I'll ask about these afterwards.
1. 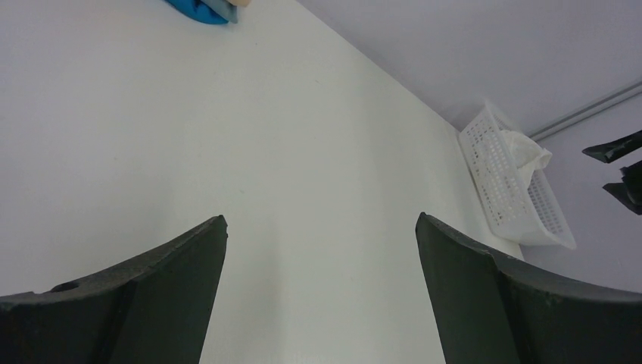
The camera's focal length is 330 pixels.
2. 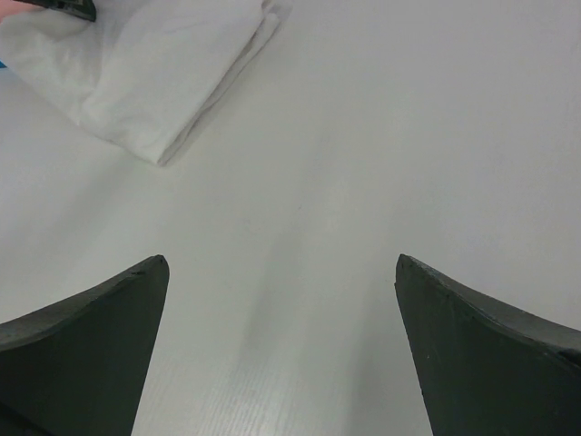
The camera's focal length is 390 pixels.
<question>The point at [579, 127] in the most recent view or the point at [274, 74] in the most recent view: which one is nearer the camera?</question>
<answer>The point at [579, 127] in the most recent view.</answer>
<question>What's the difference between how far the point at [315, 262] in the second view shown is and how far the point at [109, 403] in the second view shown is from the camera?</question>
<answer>~18.6 cm.</answer>
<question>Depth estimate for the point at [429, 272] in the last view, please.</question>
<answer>~12.2 cm.</answer>
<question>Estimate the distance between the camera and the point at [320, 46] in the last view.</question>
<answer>~41.6 cm.</answer>
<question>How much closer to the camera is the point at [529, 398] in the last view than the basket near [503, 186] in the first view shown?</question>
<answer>63.1 cm.</answer>
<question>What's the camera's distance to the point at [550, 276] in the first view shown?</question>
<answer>~8.3 cm.</answer>
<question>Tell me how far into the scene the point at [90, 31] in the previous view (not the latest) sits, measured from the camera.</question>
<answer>~28.0 cm.</answer>
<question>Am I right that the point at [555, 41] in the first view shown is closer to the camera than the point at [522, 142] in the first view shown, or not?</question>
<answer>Yes.</answer>
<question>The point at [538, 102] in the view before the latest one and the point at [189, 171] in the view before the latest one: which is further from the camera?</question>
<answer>The point at [538, 102] in the view before the latest one.</answer>
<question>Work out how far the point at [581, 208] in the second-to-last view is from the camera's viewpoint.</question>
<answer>~79.9 cm.</answer>
